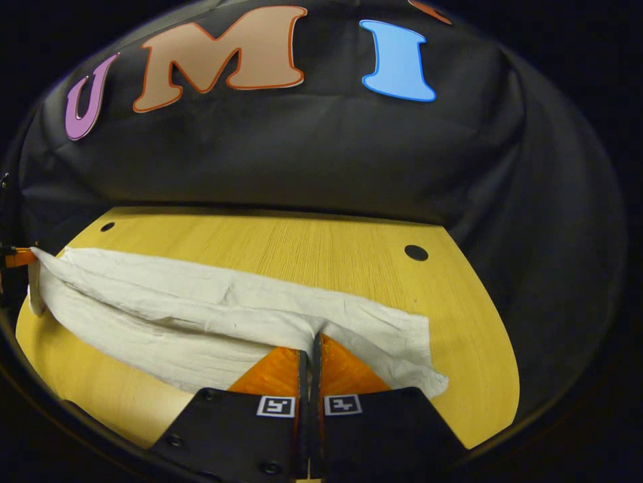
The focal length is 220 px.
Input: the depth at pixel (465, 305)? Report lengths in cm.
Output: About 29.7 cm
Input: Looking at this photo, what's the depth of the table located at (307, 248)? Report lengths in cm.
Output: About 41.3 cm
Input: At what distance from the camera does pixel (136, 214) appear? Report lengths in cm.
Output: About 46.4 cm
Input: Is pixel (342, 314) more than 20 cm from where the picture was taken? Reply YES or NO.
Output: YES
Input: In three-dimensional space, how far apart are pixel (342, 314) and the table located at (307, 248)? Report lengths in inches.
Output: About 7.2 in
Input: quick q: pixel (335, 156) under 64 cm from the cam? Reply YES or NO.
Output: YES
